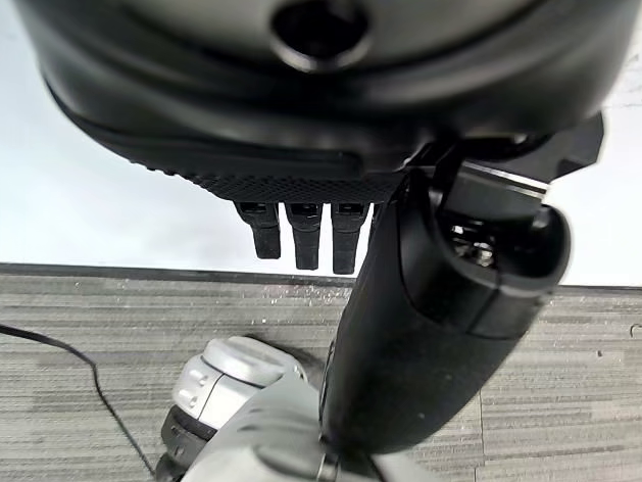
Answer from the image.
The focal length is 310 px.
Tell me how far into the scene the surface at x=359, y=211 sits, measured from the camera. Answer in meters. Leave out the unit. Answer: 0.118
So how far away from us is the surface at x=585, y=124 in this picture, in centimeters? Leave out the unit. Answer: 5.4
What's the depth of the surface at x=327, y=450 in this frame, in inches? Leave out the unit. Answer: 4.6
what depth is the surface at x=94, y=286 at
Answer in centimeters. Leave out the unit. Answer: 55.7
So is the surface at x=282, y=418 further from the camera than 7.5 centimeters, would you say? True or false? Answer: True
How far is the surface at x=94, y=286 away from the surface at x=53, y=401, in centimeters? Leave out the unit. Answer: 19.5
